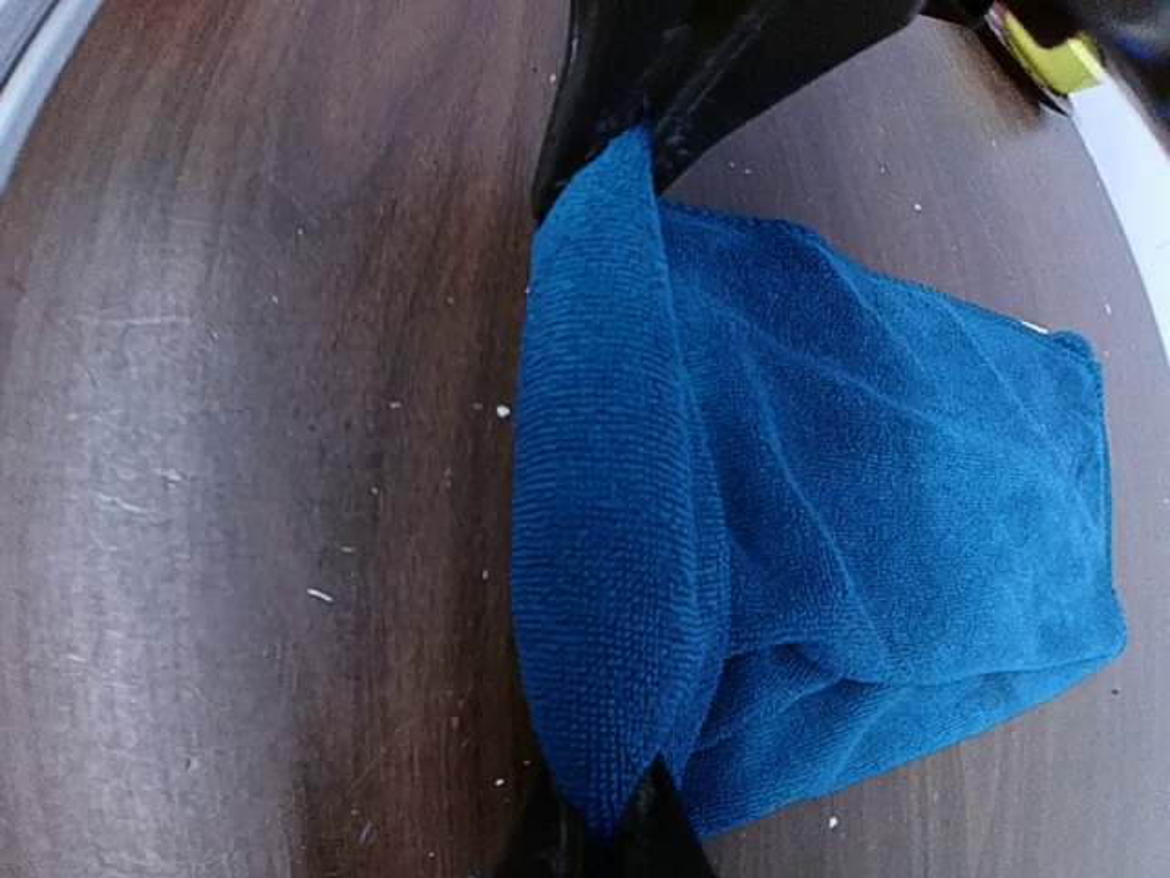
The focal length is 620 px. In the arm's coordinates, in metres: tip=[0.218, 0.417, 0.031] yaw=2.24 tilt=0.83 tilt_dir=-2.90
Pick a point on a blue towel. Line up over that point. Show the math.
Blue towel: pixel (810, 549)
Going straight down, the gripper lands at: (562, 748)
Offset right in the image ≈ 0.051 m
Offset up in the image ≈ 0.039 m
Image right, in the arm's axes = (cos(yaw), sin(yaw)) = (cos(2.24), sin(2.24)) = (-0.620, 0.784)
Image up, in the arm's axes = (-sin(yaw), cos(yaw)) = (-0.784, -0.620)
Move = offset right * image right + offset up * image up = 0.051 * (-0.620, 0.784) + 0.039 * (-0.784, -0.620) = (-0.062, 0.016) m
Target = tip + move = (0.218, 0.417) + (-0.062, 0.016) = (0.156, 0.433) m
Distance to move = sqrt((-0.062)^2 + 0.016^2) = 0.064 m
Already lined up (within 0.02 m)? 0.064 >= 0.02, so no
